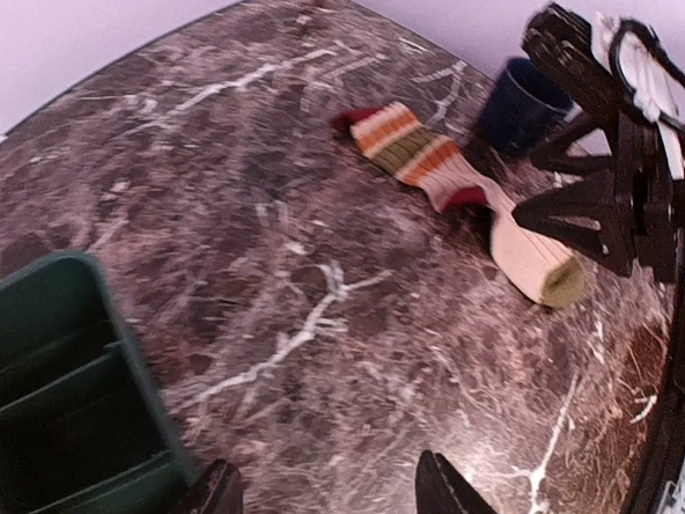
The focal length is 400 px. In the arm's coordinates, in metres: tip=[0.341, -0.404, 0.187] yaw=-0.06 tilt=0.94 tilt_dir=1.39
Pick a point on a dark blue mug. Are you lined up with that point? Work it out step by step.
Dark blue mug: at (527, 107)
Going straight down, the gripper lands at: (287, 472)
Offset right in the picture ~ 0.221 m
Offset up in the picture ~ 0.303 m
Picture right, in the arm's axes = (cos(yaw), sin(yaw)) = (cos(-0.06), sin(-0.06)) = (0.998, -0.060)
Picture up, in the arm's axes = (-sin(yaw), cos(yaw)) = (0.060, 0.998)
Move = offset right * picture right + offset up * picture up = 0.221 * (0.998, -0.060) + 0.303 * (0.060, 0.998) = (0.239, 0.289) m
New position = tip + move = (0.341, -0.404) + (0.239, 0.289) = (0.580, -0.115) m
Length of the move = sqrt(0.239**2 + 0.289**2) = 0.375 m
Lined up (within 0.02 m)? 0.375 >= 0.02, so no
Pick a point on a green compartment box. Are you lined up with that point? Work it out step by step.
Green compartment box: at (73, 455)
Going straight down, the gripper lands at: (287, 472)
Offset right in the picture ~ -0.148 m
Offset up in the picture ~ -0.004 m
Picture right, in the arm's axes = (cos(yaw), sin(yaw)) = (cos(-0.06), sin(-0.06)) = (0.998, -0.060)
Picture up, in the arm's axes = (-sin(yaw), cos(yaw)) = (0.060, 0.998)
Move = offset right * picture right + offset up * picture up = -0.148 * (0.998, -0.060) + (-0.004) * (0.060, 0.998) = (-0.148, 0.005) m
New position = tip + move = (0.341, -0.404) + (-0.148, 0.005) = (0.193, -0.399) m
Length of the move = sqrt((-0.148)**2 + 0.005**2) = 0.148 m
Lined up (within 0.02 m)? 0.148 >= 0.02, so no
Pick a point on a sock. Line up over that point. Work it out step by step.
Sock: at (426, 160)
Going straight down, the gripper lands at: (287, 472)
Offset right in the picture ~ 0.124 m
Offset up in the picture ~ 0.267 m
Picture right, in the arm's axes = (cos(yaw), sin(yaw)) = (cos(-0.06), sin(-0.06)) = (0.998, -0.060)
Picture up, in the arm's axes = (-sin(yaw), cos(yaw)) = (0.060, 0.998)
Move = offset right * picture right + offset up * picture up = 0.124 * (0.998, -0.060) + 0.267 * (0.060, 0.998) = (0.140, 0.259) m
New position = tip + move = (0.341, -0.404) + (0.140, 0.259) = (0.481, -0.145) m
Length of the move = sqrt(0.140**2 + 0.259**2) = 0.294 m
Lined up before the move (within 0.02 m)? 0.294 >= 0.02, so no
